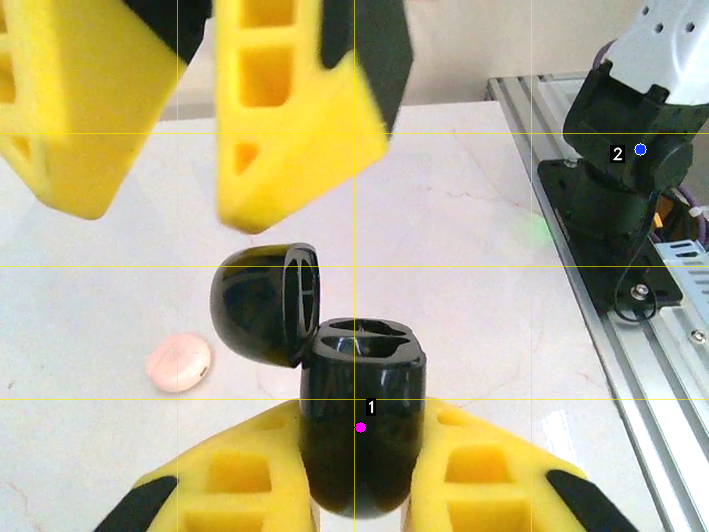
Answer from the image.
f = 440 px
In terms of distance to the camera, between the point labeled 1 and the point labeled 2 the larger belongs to the point labeled 2.
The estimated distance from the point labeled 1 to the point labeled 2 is 33.2 cm.
